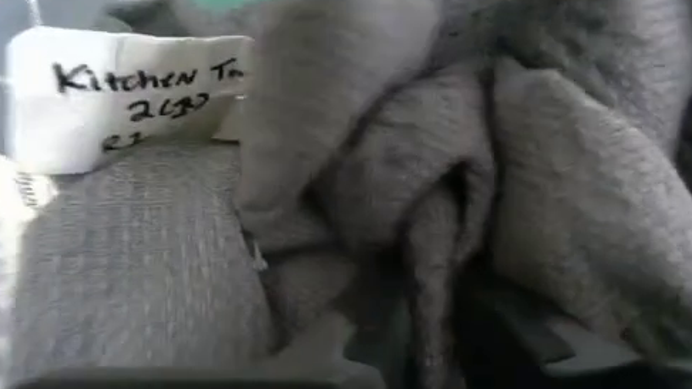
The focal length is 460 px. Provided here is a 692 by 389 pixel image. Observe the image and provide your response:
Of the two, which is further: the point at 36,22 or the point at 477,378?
the point at 36,22

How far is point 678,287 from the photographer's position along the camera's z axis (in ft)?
0.21

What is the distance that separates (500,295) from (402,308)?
1.8 centimetres

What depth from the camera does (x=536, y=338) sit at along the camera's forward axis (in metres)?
0.06

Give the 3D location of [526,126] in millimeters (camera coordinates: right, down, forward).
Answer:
(34, -13, 83)

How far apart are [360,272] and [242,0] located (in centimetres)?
13.5

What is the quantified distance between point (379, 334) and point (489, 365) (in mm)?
22

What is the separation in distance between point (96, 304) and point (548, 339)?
0.258 feet

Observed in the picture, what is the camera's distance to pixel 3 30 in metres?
0.15

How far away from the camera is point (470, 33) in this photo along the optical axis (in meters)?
0.09

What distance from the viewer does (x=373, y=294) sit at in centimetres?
8.0

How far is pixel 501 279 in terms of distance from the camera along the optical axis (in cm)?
8.6

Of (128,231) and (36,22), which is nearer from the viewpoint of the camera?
(128,231)

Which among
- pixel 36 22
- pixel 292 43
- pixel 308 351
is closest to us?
pixel 308 351

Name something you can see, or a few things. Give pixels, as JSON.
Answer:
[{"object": "grey towel", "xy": [494, 147]}]

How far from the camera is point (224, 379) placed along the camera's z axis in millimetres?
36

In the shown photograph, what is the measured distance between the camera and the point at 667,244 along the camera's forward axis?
67 millimetres

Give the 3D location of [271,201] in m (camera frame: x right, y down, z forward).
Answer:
(-0.015, 0.001, 0.094)
